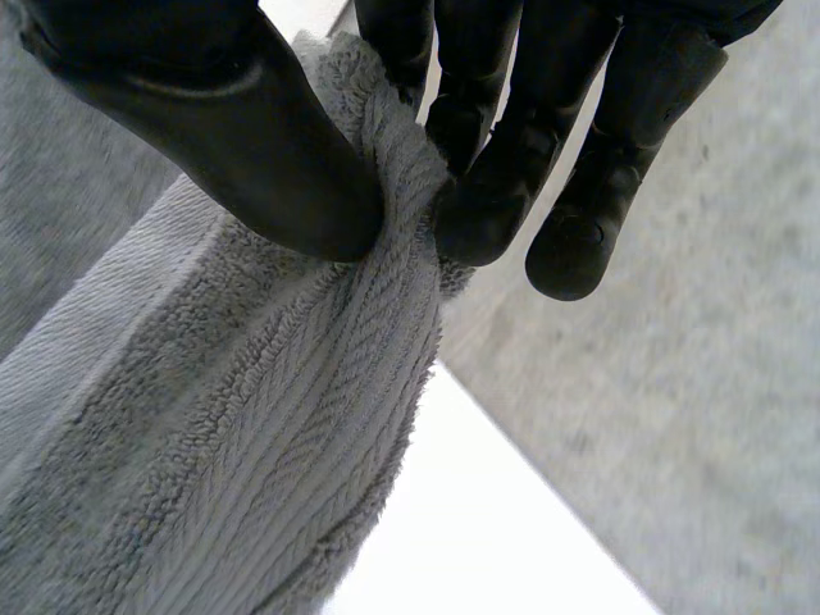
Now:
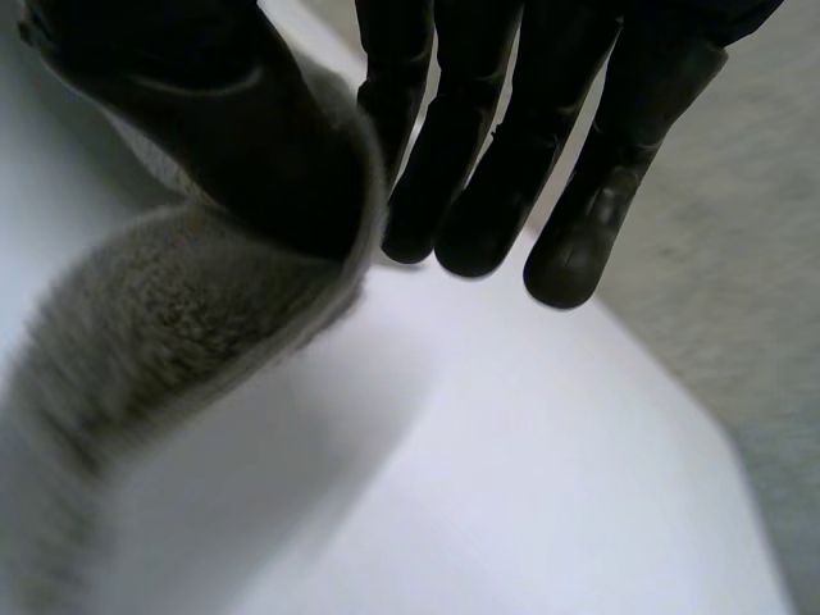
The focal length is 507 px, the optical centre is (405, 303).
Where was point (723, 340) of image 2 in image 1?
out of view
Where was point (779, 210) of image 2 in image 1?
out of view
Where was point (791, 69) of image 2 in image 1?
out of view
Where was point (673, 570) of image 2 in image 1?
out of view
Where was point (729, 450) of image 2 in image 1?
out of view
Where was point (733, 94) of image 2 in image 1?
[792, 398]
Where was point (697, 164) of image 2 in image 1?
[764, 469]
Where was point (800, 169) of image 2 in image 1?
out of view
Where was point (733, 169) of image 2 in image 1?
[810, 481]
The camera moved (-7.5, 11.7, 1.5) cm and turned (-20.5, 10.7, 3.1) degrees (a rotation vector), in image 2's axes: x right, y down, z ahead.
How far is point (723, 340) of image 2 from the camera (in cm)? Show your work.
Match in image 1: out of view, so can't triangulate
Depth ≈ 64.2 cm
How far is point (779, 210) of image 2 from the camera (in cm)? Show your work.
Match in image 1: out of view, so can't triangulate
Depth ≈ 58.0 cm
